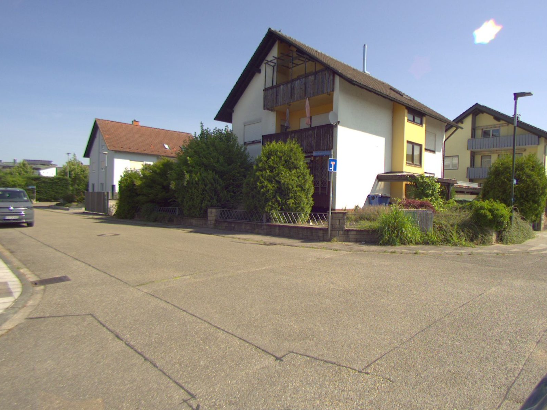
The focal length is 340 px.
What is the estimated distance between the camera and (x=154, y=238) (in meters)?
12.4

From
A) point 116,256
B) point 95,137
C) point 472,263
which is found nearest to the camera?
point 472,263

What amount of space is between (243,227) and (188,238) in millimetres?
3276

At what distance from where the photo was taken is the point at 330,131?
16699 mm

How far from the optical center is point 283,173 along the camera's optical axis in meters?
14.5

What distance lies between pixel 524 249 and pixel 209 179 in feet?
45.2

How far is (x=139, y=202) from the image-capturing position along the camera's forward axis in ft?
78.2

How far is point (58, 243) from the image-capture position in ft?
36.4

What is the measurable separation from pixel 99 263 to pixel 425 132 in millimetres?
19495

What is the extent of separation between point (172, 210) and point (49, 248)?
14.7m

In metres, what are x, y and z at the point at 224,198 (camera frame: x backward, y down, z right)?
(-17.94, -0.34, -2.57)

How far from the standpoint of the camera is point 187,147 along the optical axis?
20.5m

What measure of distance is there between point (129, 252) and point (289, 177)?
744 centimetres

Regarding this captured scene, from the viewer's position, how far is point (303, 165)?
1533 cm

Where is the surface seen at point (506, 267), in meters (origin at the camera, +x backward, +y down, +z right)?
(-7.39, 1.34, 5.21)

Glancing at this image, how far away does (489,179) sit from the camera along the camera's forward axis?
14984 mm

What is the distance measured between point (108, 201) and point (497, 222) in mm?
27919

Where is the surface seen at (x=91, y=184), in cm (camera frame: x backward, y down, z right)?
(-4882, -280, -2548)

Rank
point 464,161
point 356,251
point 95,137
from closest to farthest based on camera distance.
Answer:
point 356,251, point 464,161, point 95,137

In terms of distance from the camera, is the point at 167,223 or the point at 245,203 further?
the point at 167,223

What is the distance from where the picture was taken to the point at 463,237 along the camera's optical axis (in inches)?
427

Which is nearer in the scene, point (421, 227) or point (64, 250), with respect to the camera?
point (64, 250)
